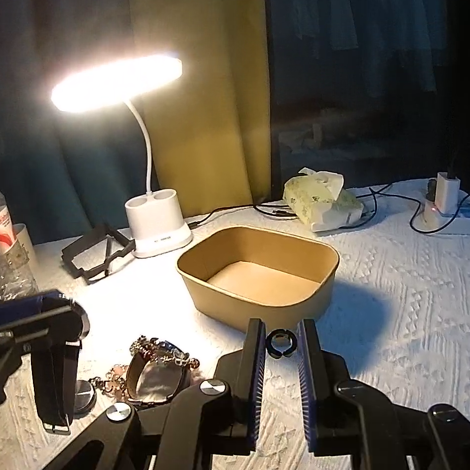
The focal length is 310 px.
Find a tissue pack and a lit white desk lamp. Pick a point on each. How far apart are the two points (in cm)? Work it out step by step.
Tissue pack: at (324, 200), depth ~ 44.5 cm
Lit white desk lamp: at (157, 220), depth ~ 46.7 cm
Offset in the image plane ~ 26.6 cm
Depth offset = 46.7 - 44.5 = 2.2 cm
Total distance = sqrt(offset in the image plane**2 + depth offset**2) = sqrt(26.6**2 + 2.2**2) = 26.7 cm
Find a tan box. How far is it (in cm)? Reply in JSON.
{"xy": [256, 270], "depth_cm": 38.1}
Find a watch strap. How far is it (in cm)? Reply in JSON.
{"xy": [54, 385], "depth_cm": 13.1}
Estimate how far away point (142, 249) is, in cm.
44.2
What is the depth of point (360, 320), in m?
0.298
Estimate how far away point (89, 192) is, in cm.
49.0
